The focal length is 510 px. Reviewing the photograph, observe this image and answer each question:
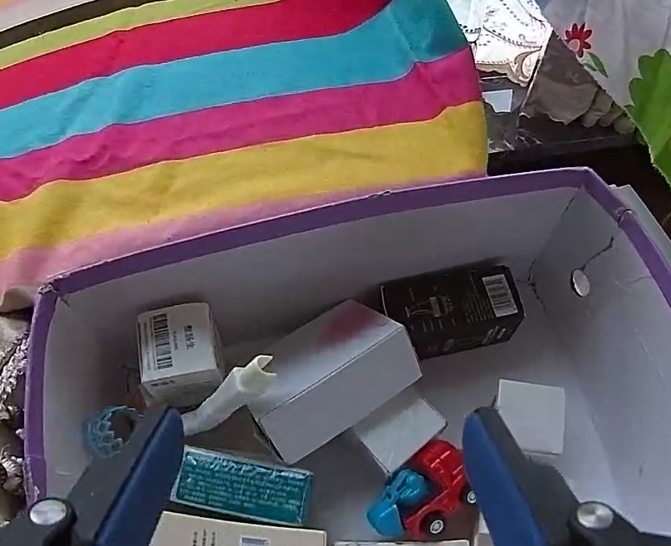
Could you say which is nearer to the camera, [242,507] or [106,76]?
[242,507]

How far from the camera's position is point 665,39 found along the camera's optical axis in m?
0.29

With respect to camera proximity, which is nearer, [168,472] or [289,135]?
[168,472]

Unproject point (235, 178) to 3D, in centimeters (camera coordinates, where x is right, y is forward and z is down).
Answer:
(-5.3, 26.6, -5.1)

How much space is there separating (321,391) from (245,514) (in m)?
0.07

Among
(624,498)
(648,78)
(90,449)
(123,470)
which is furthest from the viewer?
(648,78)

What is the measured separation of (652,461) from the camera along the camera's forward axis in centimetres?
23.9

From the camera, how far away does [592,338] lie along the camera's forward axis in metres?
0.29

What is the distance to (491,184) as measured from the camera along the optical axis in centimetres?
25.0

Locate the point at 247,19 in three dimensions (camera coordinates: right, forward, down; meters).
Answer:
(-0.068, 0.360, -0.197)

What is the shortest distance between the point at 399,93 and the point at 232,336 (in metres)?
0.18

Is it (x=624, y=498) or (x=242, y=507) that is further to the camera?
(x=624, y=498)

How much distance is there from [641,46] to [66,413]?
1.474 ft

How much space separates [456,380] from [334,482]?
0.330ft

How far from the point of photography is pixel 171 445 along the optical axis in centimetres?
10.5

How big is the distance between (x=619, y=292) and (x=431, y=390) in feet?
0.42

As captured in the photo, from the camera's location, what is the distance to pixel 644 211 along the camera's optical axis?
0.39 m

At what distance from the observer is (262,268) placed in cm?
26.1

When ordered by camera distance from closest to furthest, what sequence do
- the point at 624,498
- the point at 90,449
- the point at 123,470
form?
the point at 123,470, the point at 90,449, the point at 624,498

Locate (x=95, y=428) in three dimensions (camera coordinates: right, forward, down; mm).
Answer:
(-124, 235, 80)

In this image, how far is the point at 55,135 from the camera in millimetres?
292

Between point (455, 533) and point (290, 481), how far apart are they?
3.82 inches

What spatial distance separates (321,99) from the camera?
0.988ft
